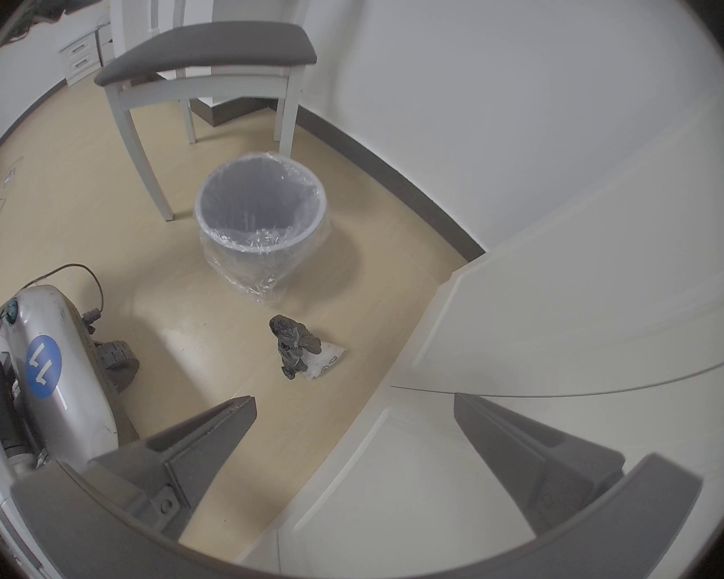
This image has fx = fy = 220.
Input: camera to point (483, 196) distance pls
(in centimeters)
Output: 61.1cm
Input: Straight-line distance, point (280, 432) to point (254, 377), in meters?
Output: 0.139m
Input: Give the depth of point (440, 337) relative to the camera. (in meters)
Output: 0.432m
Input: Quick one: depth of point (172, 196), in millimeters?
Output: 487mm
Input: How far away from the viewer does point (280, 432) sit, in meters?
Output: 0.415m
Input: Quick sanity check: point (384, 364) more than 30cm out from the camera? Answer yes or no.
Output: Yes
